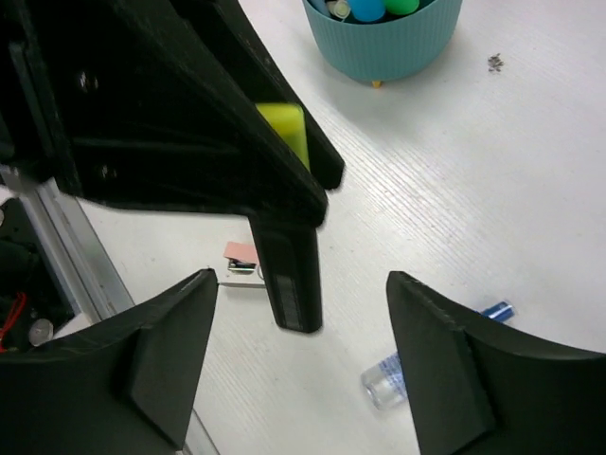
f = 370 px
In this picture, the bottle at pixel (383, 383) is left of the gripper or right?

right

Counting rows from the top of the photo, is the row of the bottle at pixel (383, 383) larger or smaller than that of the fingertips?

larger

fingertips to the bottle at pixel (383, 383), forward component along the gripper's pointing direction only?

2.2 centimetres

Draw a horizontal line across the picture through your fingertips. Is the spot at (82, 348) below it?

yes

